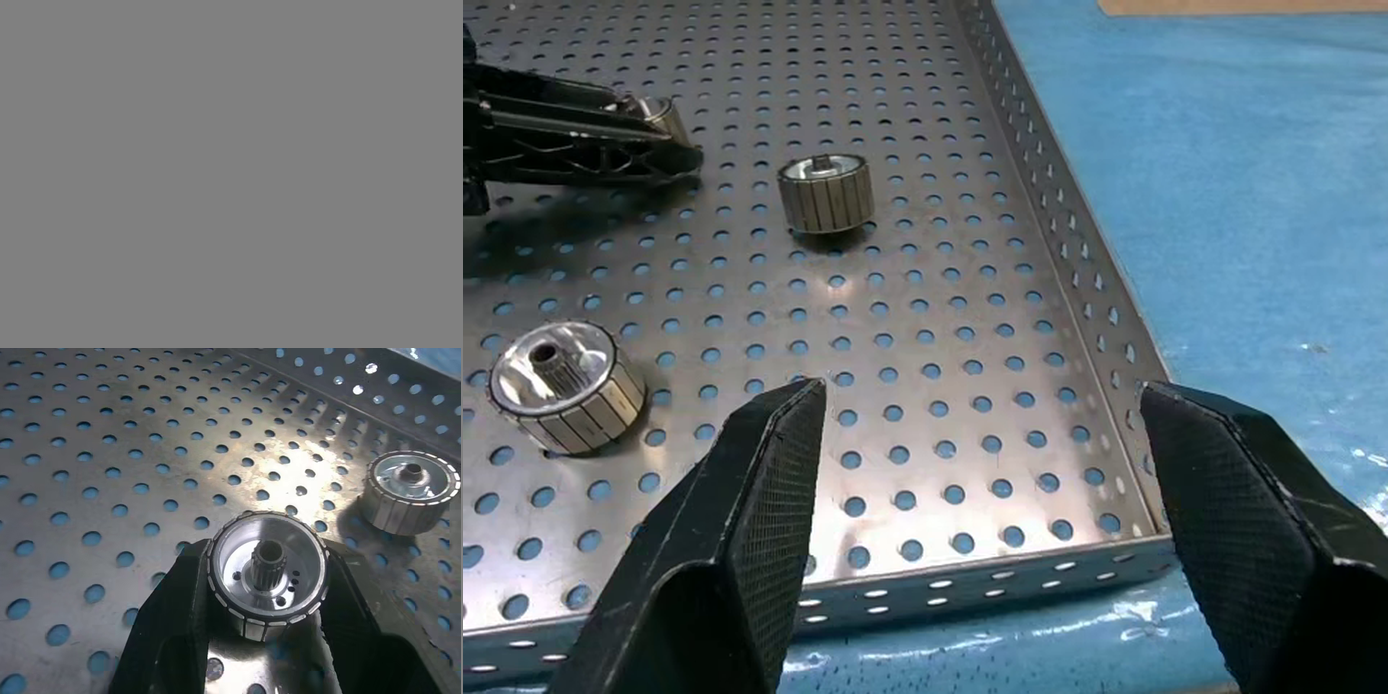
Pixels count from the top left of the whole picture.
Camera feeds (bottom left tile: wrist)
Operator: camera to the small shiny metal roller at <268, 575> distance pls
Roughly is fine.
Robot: 9 cm
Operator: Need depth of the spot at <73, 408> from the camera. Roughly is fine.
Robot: 15 cm
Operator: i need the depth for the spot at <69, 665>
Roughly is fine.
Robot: 8 cm
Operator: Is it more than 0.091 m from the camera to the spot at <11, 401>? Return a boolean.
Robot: True
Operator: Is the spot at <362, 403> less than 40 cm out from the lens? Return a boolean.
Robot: True
